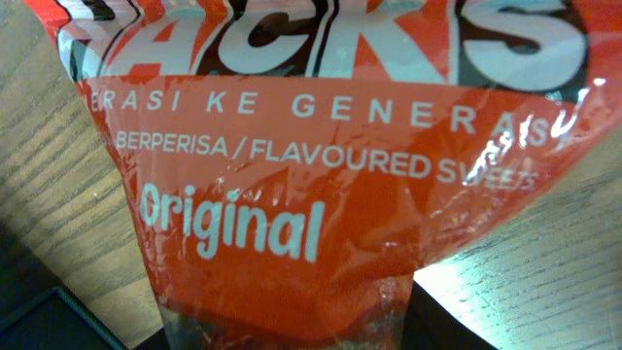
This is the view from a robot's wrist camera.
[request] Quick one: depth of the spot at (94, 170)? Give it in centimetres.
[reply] 10.9 cm
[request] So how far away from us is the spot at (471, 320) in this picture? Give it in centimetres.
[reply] 10.8 cm
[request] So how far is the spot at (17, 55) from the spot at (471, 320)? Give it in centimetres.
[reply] 17.1 cm
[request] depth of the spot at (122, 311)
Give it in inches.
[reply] 5.2 in
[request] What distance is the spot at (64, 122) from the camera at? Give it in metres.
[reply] 0.104 m
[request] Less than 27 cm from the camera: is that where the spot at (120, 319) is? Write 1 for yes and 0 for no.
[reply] 1
